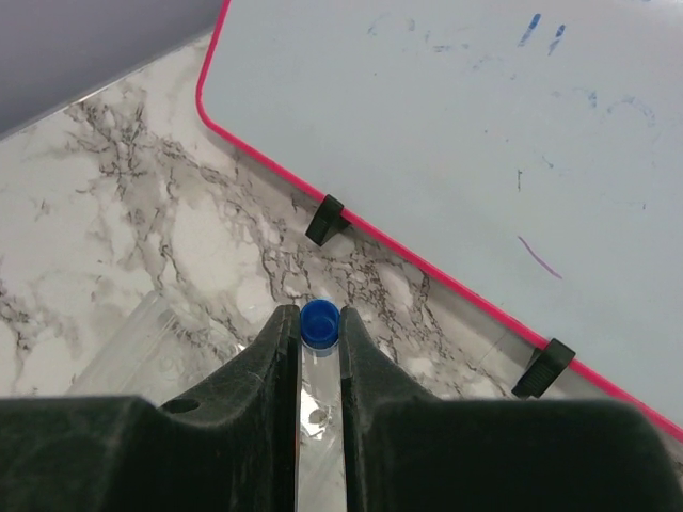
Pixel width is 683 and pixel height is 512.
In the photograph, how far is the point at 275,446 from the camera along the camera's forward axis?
0.080m

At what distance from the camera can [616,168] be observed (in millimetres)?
217

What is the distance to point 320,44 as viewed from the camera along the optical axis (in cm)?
28.7

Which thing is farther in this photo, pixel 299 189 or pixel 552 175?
pixel 299 189

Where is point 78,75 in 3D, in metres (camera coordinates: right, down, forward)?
(-0.240, -0.165, 0.417)

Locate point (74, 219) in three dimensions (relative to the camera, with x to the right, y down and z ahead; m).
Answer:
(-0.191, -0.026, 0.328)

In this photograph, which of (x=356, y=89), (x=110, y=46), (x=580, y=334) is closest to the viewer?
(x=580, y=334)

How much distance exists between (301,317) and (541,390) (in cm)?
16.3

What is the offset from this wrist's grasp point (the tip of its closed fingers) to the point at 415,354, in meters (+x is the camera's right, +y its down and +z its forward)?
(0.050, 0.039, 0.125)

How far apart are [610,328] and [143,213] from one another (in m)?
0.299

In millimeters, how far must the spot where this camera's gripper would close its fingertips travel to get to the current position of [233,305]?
156

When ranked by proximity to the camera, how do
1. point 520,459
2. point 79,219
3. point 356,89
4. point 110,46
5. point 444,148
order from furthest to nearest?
point 110,46 → point 79,219 → point 356,89 → point 444,148 → point 520,459

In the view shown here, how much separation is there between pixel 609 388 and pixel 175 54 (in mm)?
418

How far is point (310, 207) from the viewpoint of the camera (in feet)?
1.077

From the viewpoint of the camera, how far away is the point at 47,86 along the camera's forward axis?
1.335ft

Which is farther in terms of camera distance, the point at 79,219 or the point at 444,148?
the point at 79,219

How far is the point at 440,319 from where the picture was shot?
11.23 inches

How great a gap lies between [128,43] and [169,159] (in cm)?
16.1

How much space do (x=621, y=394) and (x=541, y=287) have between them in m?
0.064

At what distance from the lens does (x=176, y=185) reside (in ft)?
1.116

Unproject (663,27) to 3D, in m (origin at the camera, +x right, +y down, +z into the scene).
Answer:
(0.141, -0.100, 0.202)

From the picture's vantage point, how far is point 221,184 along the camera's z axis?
34.0cm

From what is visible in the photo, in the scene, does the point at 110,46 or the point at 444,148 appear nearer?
the point at 444,148

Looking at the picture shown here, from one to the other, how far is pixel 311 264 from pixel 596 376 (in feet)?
0.572

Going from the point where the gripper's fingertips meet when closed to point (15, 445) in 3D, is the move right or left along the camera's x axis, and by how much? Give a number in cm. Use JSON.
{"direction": "left", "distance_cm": 1.6}

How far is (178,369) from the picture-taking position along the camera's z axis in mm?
272

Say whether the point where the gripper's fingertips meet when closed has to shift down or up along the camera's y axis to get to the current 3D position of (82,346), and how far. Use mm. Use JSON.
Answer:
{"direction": "down", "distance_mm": 36}
